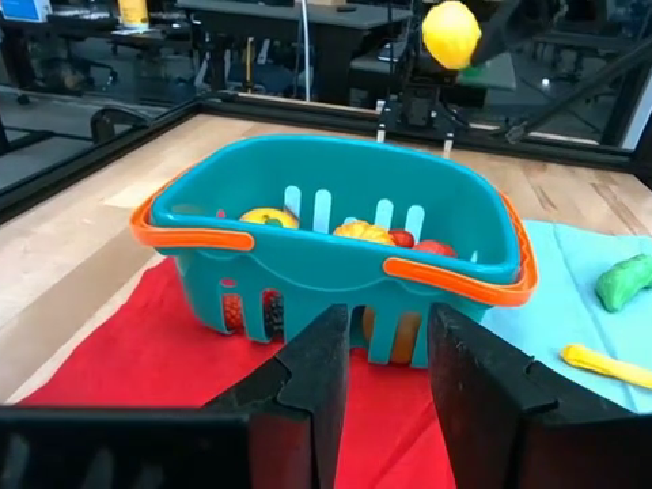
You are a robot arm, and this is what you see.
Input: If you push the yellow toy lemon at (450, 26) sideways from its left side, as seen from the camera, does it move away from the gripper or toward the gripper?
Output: away from the gripper
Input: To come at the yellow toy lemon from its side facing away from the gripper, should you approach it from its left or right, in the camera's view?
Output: right
